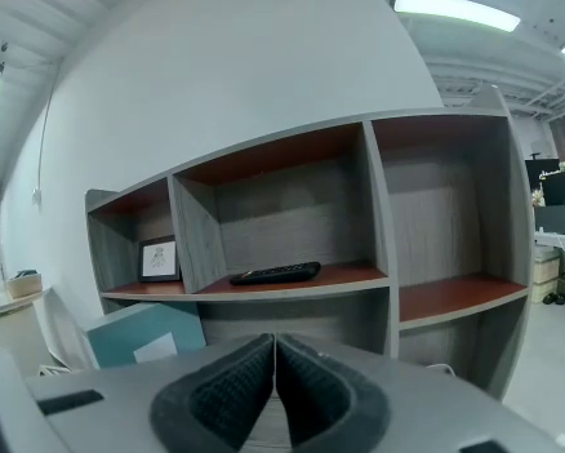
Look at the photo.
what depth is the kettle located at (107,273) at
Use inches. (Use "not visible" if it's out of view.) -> not visible
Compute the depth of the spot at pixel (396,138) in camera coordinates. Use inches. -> 11.3 inches
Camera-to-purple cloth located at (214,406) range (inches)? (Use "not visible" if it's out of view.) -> not visible
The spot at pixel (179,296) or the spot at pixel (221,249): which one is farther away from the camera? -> the spot at pixel (221,249)
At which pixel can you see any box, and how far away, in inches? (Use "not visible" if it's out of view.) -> (147,334), 10.7 inches
